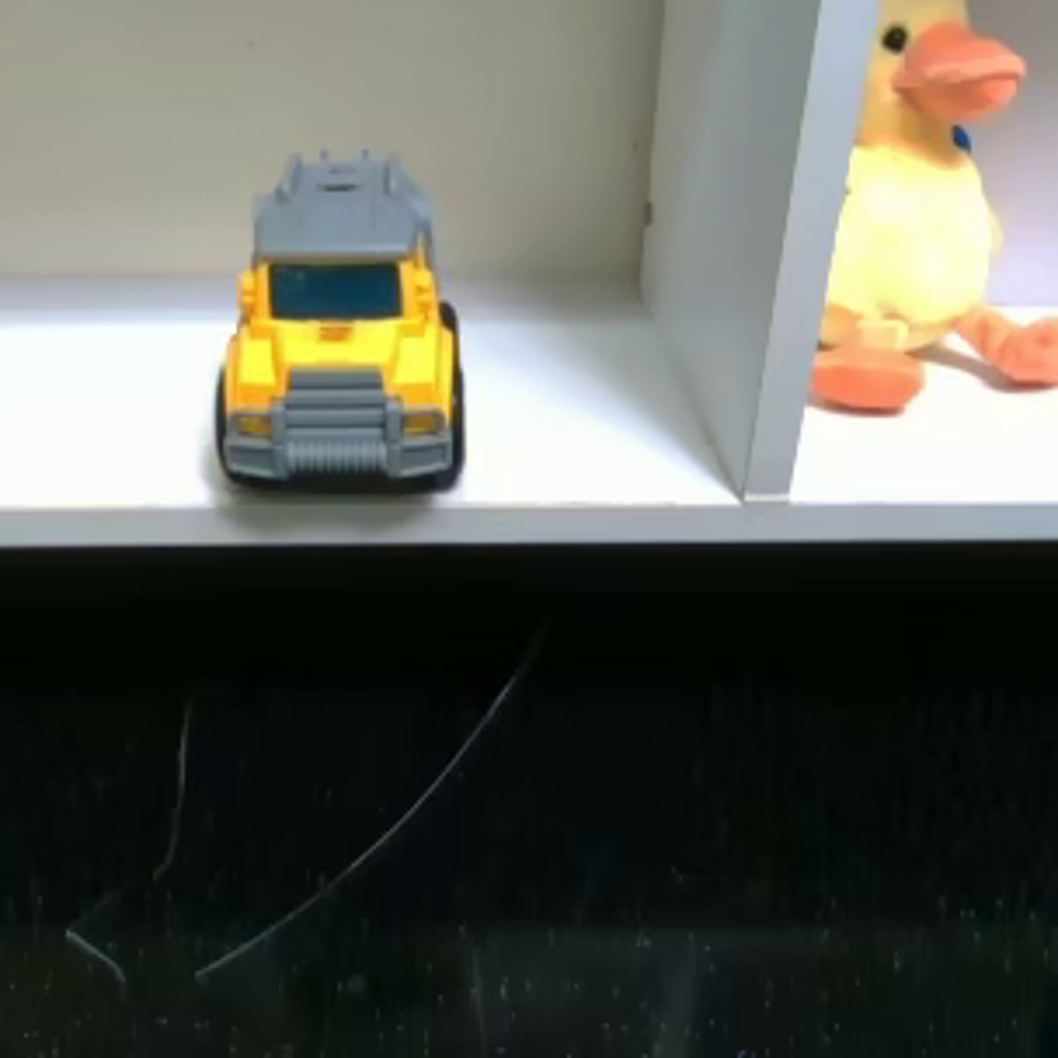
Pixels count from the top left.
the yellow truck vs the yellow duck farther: the yellow duck
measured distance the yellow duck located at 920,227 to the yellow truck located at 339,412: 20 cm
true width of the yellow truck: 5 cm
